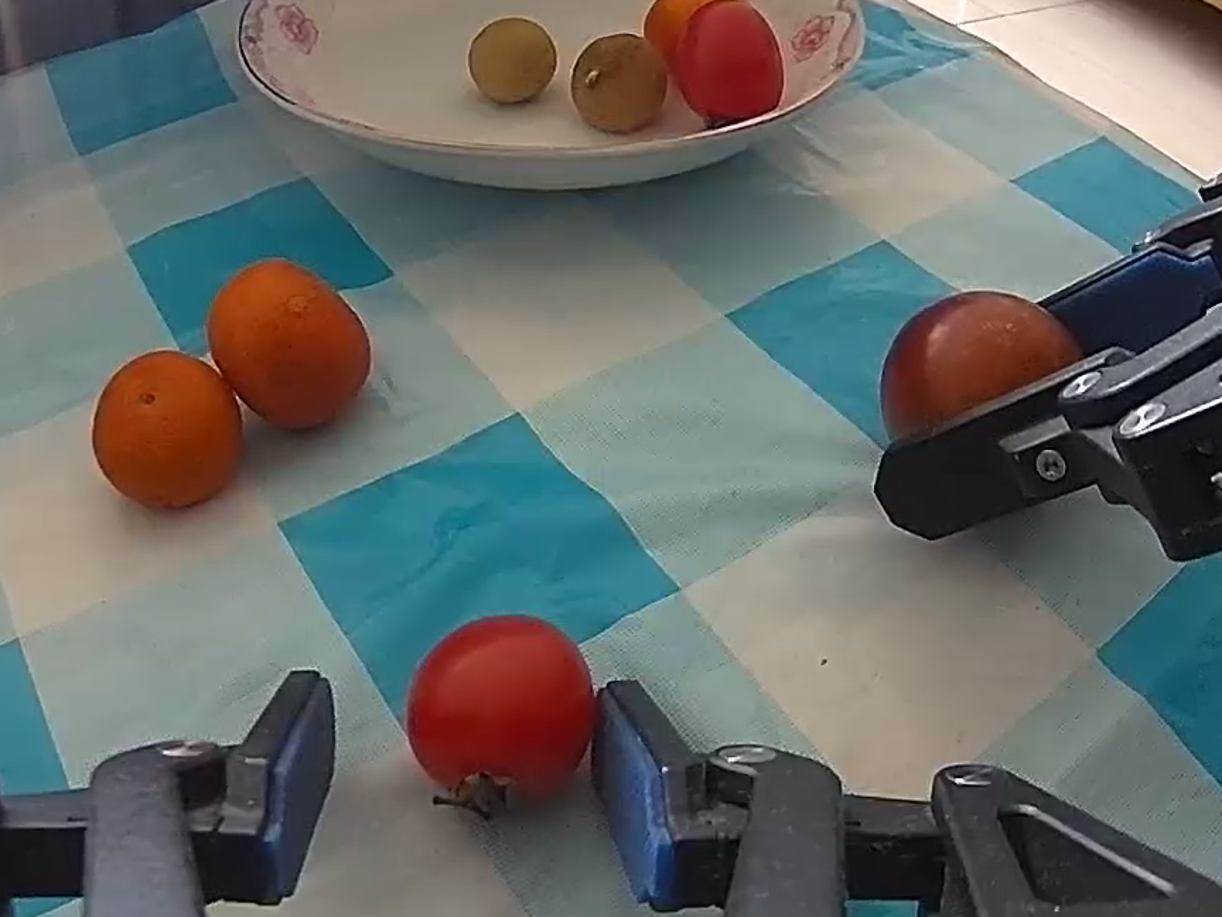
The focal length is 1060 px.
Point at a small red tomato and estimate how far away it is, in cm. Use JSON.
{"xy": [502, 708], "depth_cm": 13.9}
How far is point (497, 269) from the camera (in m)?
0.251
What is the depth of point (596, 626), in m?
0.180
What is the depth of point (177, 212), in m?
0.278
